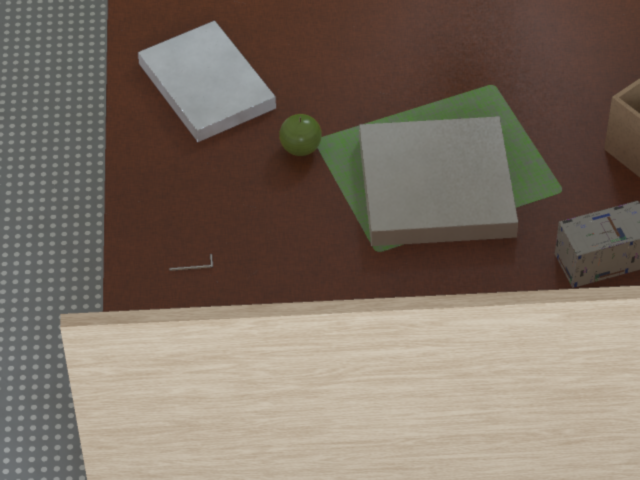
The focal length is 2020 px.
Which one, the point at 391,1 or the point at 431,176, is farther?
the point at 391,1

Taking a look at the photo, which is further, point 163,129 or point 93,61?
point 93,61

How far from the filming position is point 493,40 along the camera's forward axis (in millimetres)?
3363

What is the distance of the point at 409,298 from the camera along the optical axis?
249.3 centimetres

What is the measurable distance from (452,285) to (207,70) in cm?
57.2

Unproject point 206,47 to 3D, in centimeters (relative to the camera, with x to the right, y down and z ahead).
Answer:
(-18.7, -31.6, 331.8)

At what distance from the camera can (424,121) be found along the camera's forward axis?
3.20 m

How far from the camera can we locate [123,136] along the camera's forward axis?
10.602ft

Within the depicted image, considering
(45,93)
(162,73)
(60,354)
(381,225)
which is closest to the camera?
(381,225)

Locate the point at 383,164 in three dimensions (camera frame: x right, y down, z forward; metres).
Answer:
(0.099, -0.117, 3.140)

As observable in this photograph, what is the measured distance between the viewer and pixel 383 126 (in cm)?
319.1

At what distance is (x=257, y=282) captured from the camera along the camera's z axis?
304.0 cm

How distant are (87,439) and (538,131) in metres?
0.97

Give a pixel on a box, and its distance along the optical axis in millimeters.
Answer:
[206, 81], 3268 millimeters

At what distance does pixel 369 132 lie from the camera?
318.3 cm

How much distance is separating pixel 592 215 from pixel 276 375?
67.6 cm

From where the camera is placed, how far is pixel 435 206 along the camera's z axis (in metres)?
3.08

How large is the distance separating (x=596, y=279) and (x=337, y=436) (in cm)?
56.0
